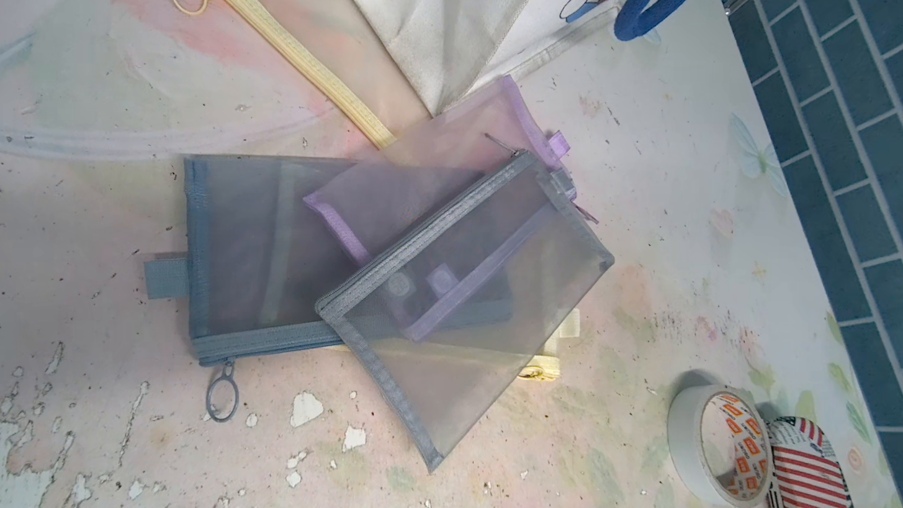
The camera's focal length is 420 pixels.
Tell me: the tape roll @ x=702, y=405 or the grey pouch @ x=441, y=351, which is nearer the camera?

It looks like the grey pouch is nearer.

